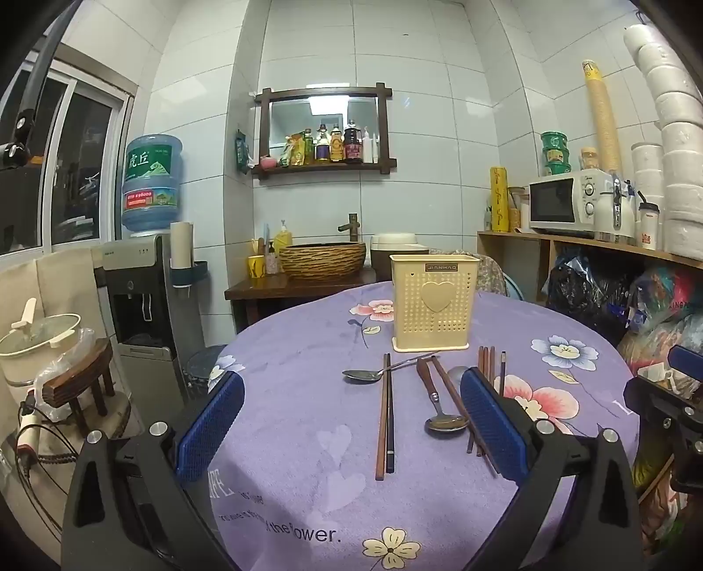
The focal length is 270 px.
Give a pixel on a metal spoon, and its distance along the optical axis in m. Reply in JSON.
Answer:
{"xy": [374, 375], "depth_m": 0.363}

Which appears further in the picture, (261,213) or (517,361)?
(261,213)

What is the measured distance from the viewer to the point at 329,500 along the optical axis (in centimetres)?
17.0

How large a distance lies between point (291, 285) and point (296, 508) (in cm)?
91.3

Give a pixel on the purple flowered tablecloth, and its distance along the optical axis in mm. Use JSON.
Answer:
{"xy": [307, 351], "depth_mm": 448}

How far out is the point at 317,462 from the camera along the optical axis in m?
0.21

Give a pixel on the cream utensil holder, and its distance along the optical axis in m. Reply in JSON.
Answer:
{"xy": [433, 303], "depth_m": 0.410}

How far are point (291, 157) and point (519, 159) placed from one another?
124.5 cm

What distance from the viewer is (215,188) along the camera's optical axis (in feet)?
3.12

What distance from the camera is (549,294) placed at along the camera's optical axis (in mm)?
809

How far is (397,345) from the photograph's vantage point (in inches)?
17.25

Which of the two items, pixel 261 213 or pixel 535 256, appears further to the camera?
pixel 261 213

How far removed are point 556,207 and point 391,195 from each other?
856 mm

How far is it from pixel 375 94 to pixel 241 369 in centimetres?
151.6

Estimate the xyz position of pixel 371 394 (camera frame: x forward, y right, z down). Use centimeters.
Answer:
(32.2, 2.5, 12.5)

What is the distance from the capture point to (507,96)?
1074 millimetres

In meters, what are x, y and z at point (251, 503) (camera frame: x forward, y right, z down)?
(0.160, -0.082, 0.171)

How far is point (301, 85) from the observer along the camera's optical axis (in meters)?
1.20

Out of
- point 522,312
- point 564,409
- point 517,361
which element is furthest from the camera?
point 522,312

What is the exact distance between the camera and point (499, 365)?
0.36 metres
